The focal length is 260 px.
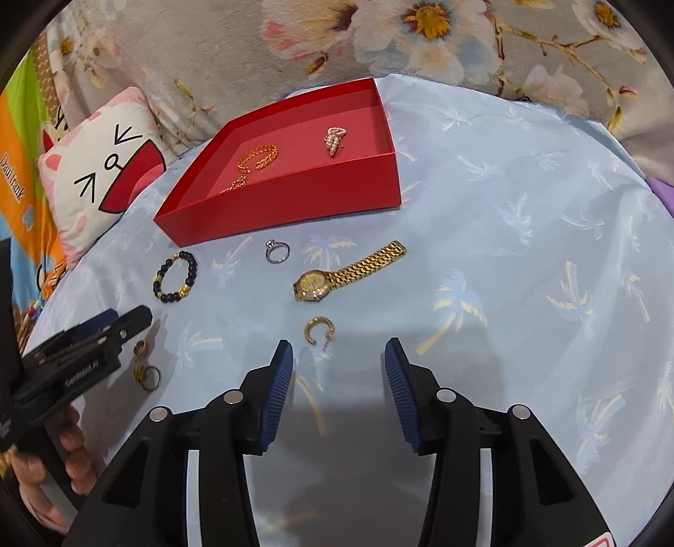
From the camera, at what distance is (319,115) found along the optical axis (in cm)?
33.7

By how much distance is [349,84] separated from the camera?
29.3 centimetres

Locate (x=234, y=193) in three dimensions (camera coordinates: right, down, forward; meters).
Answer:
(-0.084, -0.072, 0.189)

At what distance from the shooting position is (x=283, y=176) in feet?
0.577

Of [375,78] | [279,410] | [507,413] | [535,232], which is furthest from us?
[375,78]

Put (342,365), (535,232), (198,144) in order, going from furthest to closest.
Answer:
(198,144), (535,232), (342,365)

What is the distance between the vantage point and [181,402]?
13.6 cm

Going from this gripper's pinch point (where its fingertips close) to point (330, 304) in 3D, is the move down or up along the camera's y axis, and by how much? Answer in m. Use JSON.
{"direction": "up", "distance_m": 0.023}

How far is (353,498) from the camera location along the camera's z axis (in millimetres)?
89

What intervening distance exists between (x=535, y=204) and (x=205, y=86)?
1.895ft

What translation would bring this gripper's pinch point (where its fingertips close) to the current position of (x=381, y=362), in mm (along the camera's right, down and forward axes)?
(21, 5, 3)

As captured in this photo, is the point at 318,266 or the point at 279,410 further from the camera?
the point at 318,266

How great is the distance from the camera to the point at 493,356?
117mm

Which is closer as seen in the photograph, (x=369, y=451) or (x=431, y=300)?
(x=369, y=451)

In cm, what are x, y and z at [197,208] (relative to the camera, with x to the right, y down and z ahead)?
(-12.6, -6.7, 20.2)

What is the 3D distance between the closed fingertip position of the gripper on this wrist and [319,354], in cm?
1.8

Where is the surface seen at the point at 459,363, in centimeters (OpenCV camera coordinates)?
(6.3, 4.2, 12.0)

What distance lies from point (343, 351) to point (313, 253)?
8.4 centimetres

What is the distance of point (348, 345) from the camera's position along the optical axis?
0.467 feet

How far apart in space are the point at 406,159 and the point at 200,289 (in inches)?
9.28

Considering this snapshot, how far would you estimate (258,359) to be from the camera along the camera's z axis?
0.148m

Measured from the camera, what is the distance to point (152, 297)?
211mm

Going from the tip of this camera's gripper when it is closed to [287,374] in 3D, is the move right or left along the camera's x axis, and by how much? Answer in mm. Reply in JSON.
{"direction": "left", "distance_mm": 25}

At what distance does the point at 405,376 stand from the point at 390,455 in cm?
4.6

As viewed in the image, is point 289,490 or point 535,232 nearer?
point 289,490

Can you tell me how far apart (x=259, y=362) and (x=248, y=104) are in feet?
1.633

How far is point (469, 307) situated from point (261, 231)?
0.183 meters
